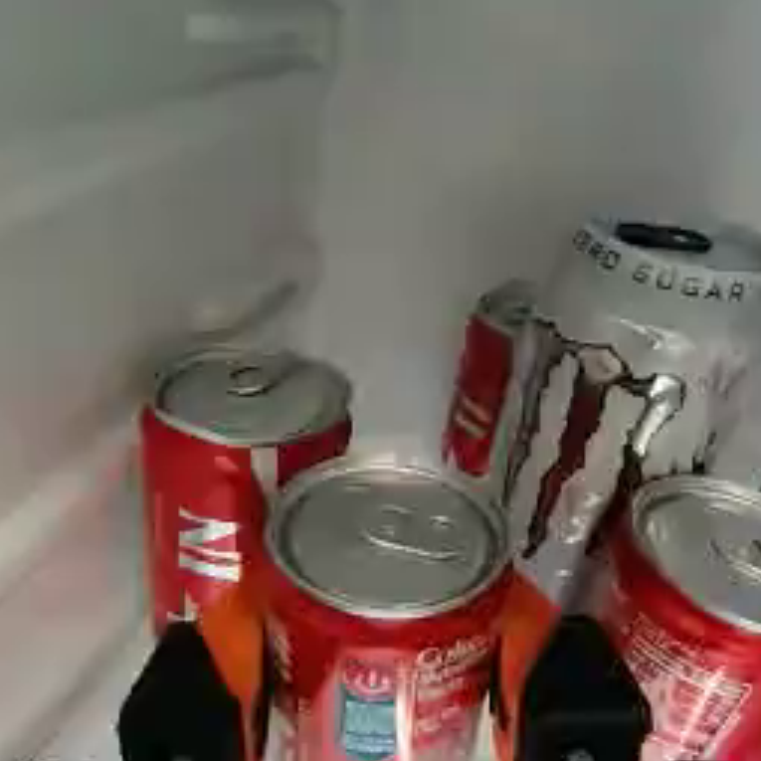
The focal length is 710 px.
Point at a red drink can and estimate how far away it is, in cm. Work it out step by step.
Location: (368, 541)
Edge pixels: (276, 664), (490, 664)
Size in pixels = 490 − 276 = 214 px
Real size ≈ 4.5 cm
Depth = focal length × real size ÷ size in pixels = 710 × 4.5 ÷ 214 = 14.9 cm
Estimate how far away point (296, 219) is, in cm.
27.9
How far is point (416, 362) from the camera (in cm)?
32.0
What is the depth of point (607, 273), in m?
0.17
